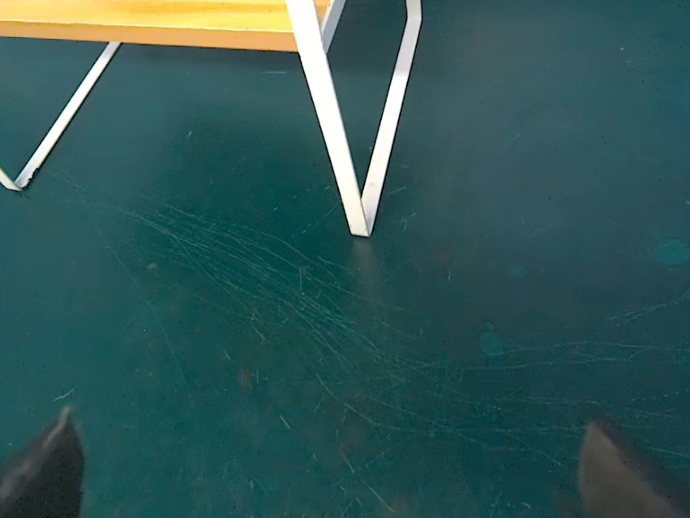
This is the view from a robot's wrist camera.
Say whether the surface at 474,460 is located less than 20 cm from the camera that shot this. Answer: No
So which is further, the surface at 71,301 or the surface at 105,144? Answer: The surface at 105,144
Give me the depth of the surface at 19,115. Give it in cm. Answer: About 47.9 cm
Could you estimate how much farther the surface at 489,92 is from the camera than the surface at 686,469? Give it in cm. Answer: About 12.4 cm
